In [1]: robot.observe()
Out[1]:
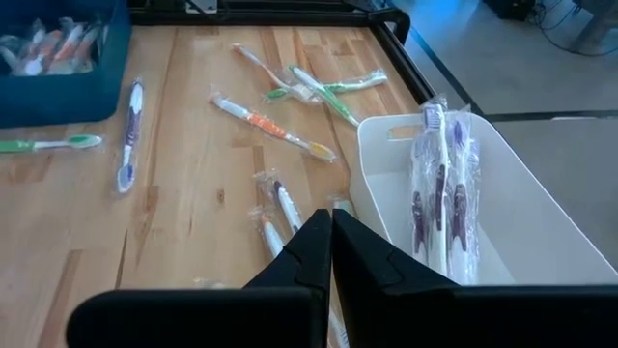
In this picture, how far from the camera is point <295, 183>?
About 33.5 centimetres
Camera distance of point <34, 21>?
About 46.6 centimetres
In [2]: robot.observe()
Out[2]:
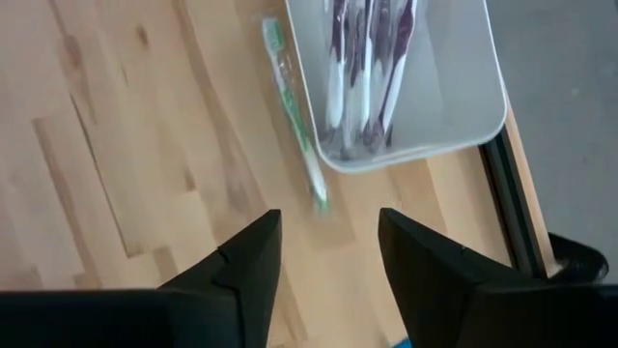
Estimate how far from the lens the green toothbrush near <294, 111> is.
About 29.5 centimetres
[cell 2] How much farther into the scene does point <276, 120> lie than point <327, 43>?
About 5.0 centimetres
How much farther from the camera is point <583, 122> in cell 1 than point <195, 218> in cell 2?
160.3 centimetres
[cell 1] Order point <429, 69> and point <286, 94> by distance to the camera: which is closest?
Point <286, 94>
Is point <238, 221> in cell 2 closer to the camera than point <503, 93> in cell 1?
Yes
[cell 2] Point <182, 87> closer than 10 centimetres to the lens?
No
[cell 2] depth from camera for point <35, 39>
About 29.4 centimetres
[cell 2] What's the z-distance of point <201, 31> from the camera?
About 29.5 centimetres
